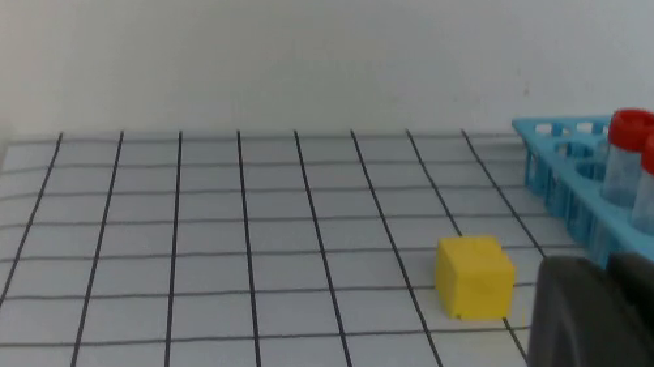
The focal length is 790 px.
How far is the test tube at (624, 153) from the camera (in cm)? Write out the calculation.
Actual size ≈ 6.6 cm
Edges: (608, 199), (641, 110)
Size in the image = sqrt((641 - 608)^2 + (199 - 110)^2) = 95 px
Distance = focal length * actual size / size in the image = 790 * 6.6 / 95 = 54.9 cm
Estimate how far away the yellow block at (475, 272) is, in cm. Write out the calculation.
Actual size ≈ 5.1 cm
Edges: (475, 237), (475, 319)
Size in the image = 319 - 237 = 82 px
Distance = focal length * actual size / size in the image = 790 * 5.1 / 82 = 49.1 cm
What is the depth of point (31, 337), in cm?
47.4
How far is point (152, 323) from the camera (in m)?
0.49
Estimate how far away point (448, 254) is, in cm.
50.4
